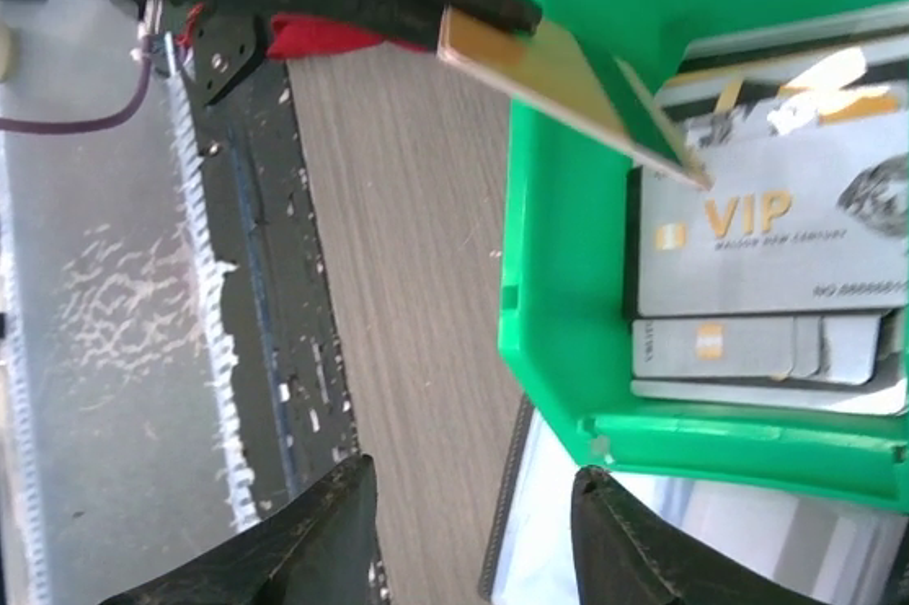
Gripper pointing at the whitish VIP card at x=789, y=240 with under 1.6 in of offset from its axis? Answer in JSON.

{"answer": false}

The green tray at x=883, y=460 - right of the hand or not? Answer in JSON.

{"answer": true}

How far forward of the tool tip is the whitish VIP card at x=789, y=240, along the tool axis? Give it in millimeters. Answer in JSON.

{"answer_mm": 90}

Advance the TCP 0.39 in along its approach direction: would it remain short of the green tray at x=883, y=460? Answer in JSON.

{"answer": true}

